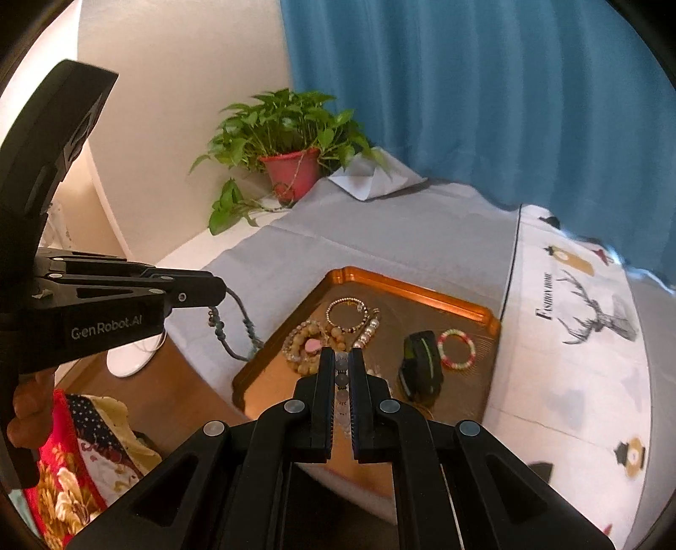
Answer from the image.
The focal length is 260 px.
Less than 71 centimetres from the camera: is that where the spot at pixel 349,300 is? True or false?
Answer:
true
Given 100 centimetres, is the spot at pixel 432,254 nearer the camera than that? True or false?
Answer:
true
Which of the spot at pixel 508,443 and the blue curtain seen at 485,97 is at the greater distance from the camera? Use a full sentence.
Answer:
From the camera's viewpoint, the farther of the spot at pixel 508,443 and the blue curtain seen at 485,97 is the blue curtain seen at 485,97.
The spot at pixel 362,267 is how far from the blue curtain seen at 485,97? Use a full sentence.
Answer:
distance from the blue curtain seen at 485,97 to the spot at pixel 362,267 is roughly 51.9 centimetres
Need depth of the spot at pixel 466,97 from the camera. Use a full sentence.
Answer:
Measured from the camera, the spot at pixel 466,97 is 45.4 centimetres away.
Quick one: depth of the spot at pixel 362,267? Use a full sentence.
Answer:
The camera depth at the spot at pixel 362,267 is 41.7 centimetres.
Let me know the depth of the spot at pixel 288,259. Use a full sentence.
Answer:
The range from the camera to the spot at pixel 288,259 is 45.9 centimetres.
